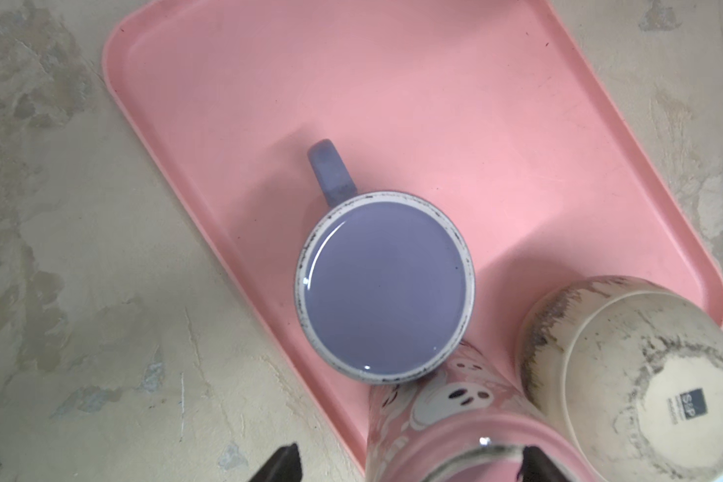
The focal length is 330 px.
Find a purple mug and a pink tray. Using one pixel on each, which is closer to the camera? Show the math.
Purple mug: at (384, 282), depth ≈ 13.8 cm
Pink tray: at (417, 60), depth ≈ 22.8 cm
Depths: 13.8 < 22.8
Closer to the camera: purple mug
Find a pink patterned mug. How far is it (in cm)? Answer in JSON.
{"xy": [453, 425], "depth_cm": 10.9}
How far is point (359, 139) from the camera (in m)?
0.223
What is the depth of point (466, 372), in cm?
15.4
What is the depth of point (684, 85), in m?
0.247
